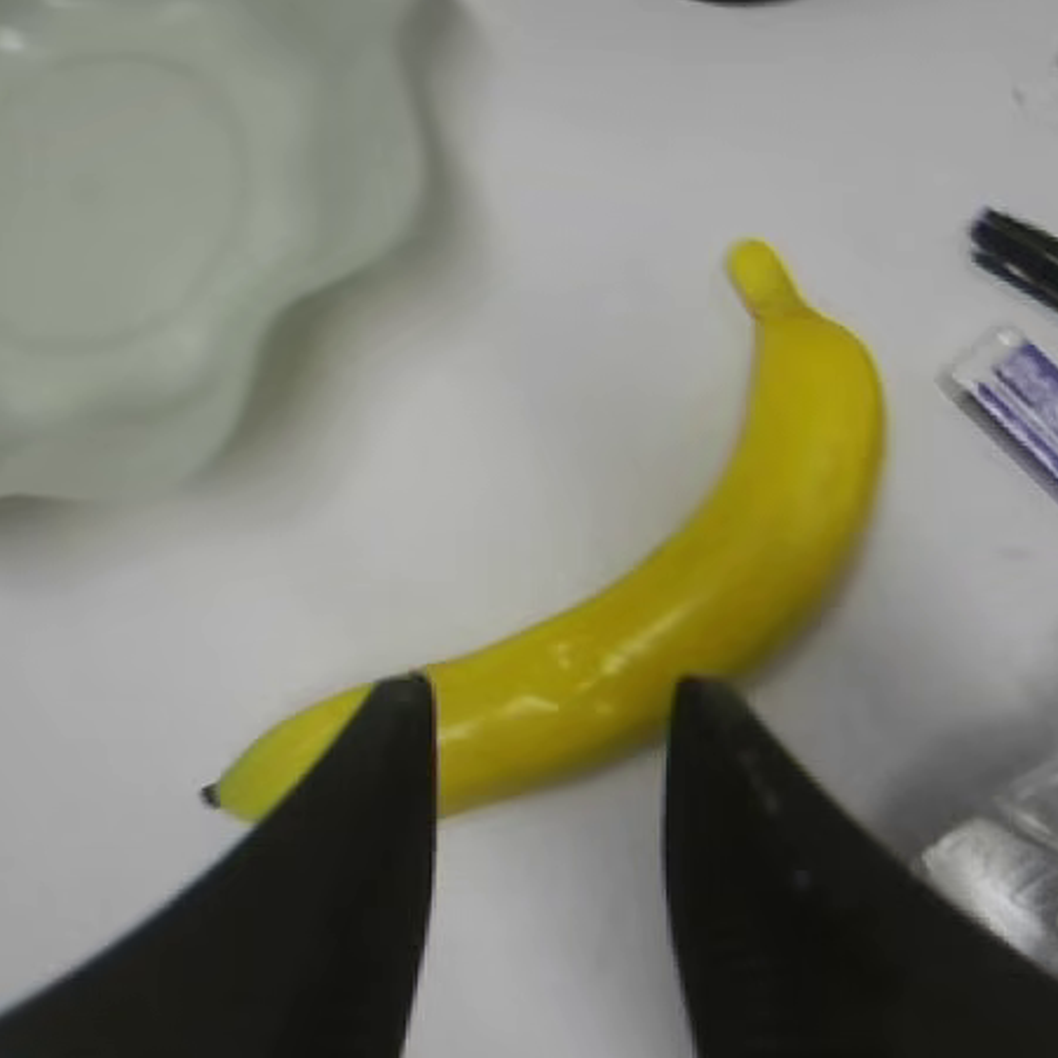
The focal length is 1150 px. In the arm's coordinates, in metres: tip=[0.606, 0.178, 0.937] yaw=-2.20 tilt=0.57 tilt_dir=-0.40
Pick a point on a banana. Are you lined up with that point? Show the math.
Banana: pixel (554, 700)
Where the gripper would land: (618, 716)
Error right in the image ~ -0.014 m
Error up in the image ~ 0.002 m
Image right, in the arm's axes = (cos(yaw), sin(yaw)) = (cos(-2.20), sin(-2.20)) = (-0.589, -0.808)
Image up, in the arm's axes = (-sin(yaw), cos(yaw)) = (0.808, -0.589)
Move = error right * image right + error up * image up = -0.014 * (-0.589, -0.808) + 0.002 * (0.808, -0.589) = (0.010, 0.010) m
Target = tip + move = (0.606, 0.178) + (0.010, 0.010) = (0.616, 0.188) m
Distance to move = sqrt(0.010**2 + 0.010**2) = 0.014 m
Lined up (within 0.02 m)? 0.014 < 0.02, so yes
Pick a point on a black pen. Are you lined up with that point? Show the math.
Black pen: pixel (1028, 259)
Where the gripper would land: (618, 716)
Error right in the image ~ 0.097 m
Error up in the image ~ 0.109 m
Image right, in the arm's axes = (cos(yaw), sin(yaw)) = (cos(-2.20), sin(-2.20)) = (-0.589, -0.808)
Image up, in the arm's axes = (-sin(yaw), cos(yaw)) = (0.808, -0.589)
Move = error right * image right + error up * image up = 0.097 * (-0.589, -0.808) + 0.109 * (0.808, -0.589) = (0.031, -0.143) m
Target = tip + move = (0.606, 0.178) + (0.031, -0.143) = (0.637, 0.035) m
Distance to move = sqrt(0.031**2 + (-0.143)**2) = 0.146 m
Lined up (within 0.02 m)? 0.146 >= 0.02, so no
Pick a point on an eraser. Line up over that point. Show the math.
Eraser: pixel (1007, 383)
Where the gripper would land: (618, 716)
Error right in the image ~ 0.089 m
Error up in the image ~ 0.076 m
Image right, in the arm's axes = (cos(yaw), sin(yaw)) = (cos(-2.20), sin(-2.20)) = (-0.589, -0.808)
Image up, in the arm's axes = (-sin(yaw), cos(yaw)) = (0.808, -0.589)
Move = error right * image right + error up * image up = 0.089 * (-0.589, -0.808) + 0.076 * (0.808, -0.589) = (0.009, -0.117) m
Target = tip + move = (0.606, 0.178) + (0.009, -0.117) = (0.615, 0.061) m
Distance to move = sqrt(0.009**2 + (-0.117)**2) = 0.117 m
Lined up to begin with (within 0.02 m)? 0.117 >= 0.02, so no
